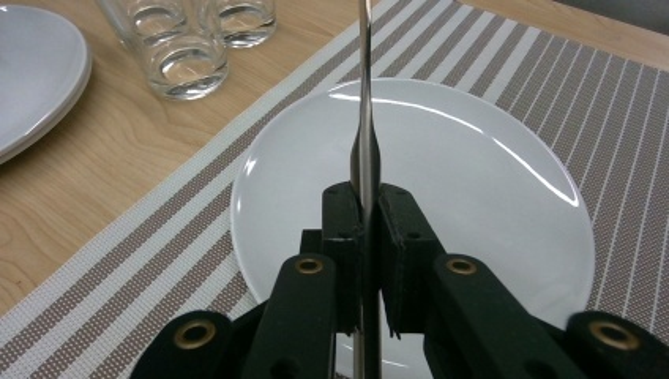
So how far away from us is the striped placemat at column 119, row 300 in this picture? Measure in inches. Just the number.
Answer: 7.1
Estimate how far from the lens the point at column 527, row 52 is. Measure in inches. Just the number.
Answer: 11.9
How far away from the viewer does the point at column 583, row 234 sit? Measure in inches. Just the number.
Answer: 7.3
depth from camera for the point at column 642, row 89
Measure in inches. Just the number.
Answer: 11.0
